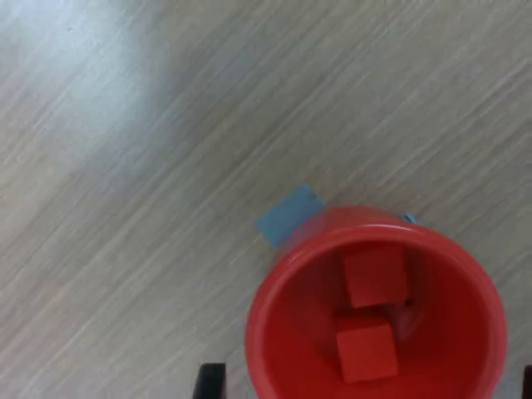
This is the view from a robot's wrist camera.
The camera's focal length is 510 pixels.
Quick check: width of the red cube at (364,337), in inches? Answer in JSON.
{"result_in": 1}
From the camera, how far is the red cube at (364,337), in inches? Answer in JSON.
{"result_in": 9}
